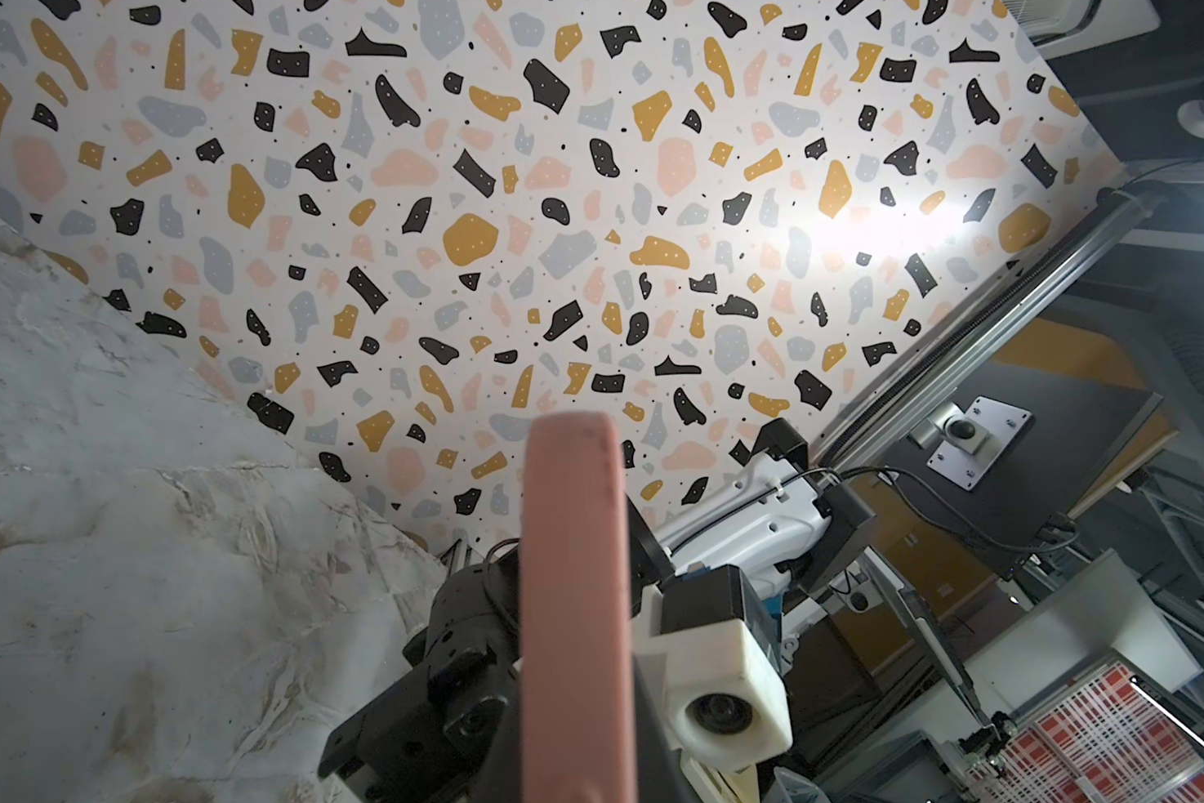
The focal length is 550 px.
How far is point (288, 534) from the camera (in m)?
0.537
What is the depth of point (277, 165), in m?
0.619
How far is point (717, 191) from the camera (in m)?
0.685
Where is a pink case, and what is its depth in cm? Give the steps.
Position in the image: (580, 747)
Endpoints: (522, 627), (627, 624)
Size in the image = √((627 - 522)² + (627 - 624)²) = 105 px
Real size ≈ 1.3 cm
Depth = focal length · real size / size in the image = 550 · 1.3 / 105 = 6.8 cm
